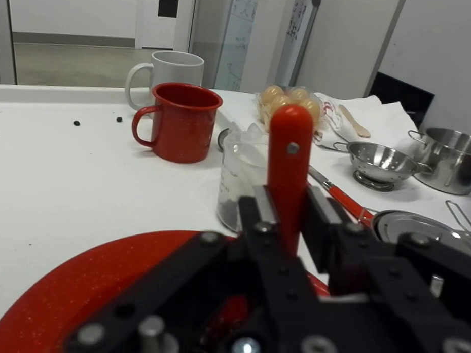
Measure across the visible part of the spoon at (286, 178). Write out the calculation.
True size ~ 1.7 cm
Opposite edges: (267, 178), (307, 180)
Size in pixels = sqrt((307 - 267)**2 + (180 - 178)**2) = 40 px
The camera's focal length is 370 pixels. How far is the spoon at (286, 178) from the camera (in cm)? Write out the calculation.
Distance = focal length * true size / size in pixels = 370 * 1.7 / 40 = 15.7 cm
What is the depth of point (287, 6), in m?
1.321
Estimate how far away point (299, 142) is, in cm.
15.6
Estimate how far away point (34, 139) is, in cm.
46.7
